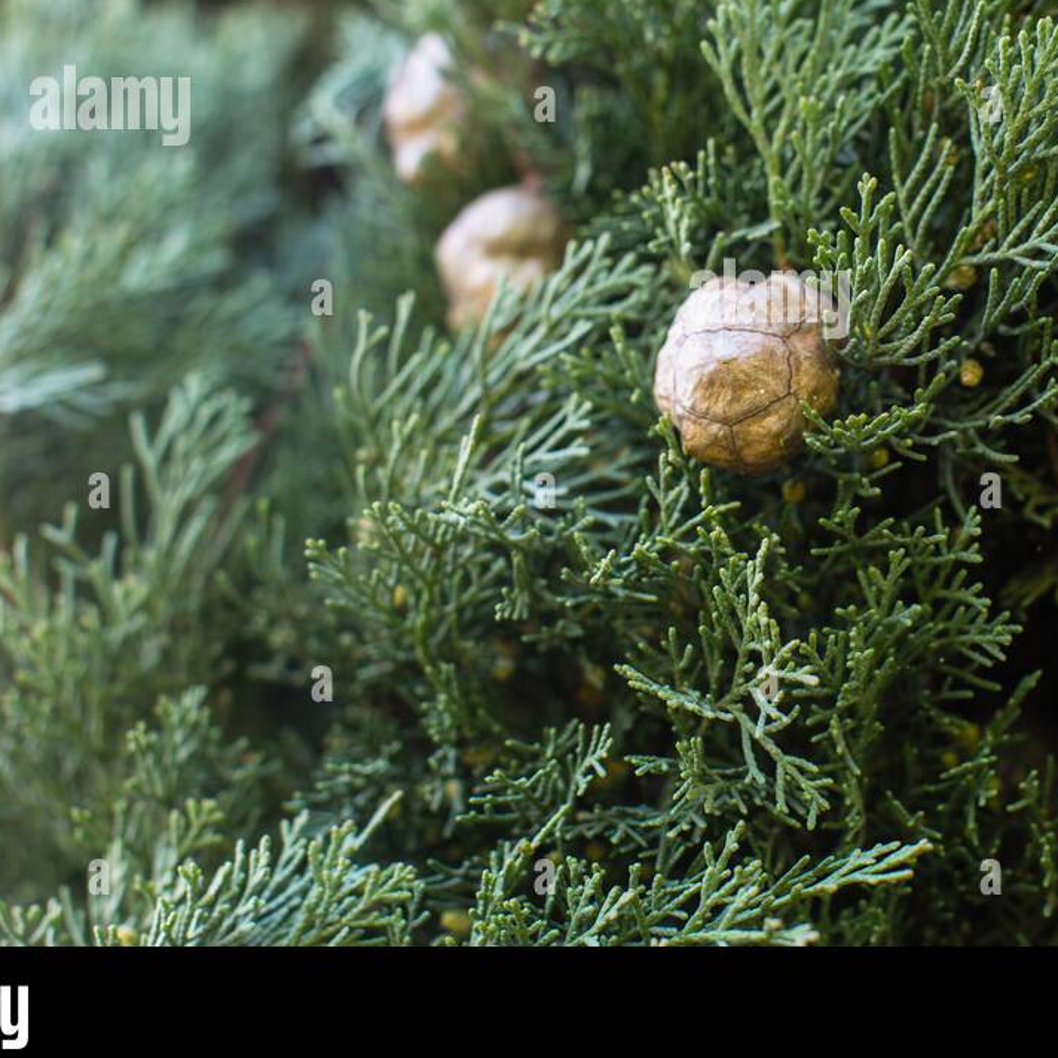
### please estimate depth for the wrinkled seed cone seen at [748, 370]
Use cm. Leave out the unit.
28.8

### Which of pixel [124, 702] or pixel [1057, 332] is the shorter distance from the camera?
pixel [1057, 332]

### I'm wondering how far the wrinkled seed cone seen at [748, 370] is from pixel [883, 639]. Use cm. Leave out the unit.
4.4

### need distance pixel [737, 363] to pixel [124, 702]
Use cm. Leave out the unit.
14.7

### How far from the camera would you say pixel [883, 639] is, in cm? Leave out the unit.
29.2

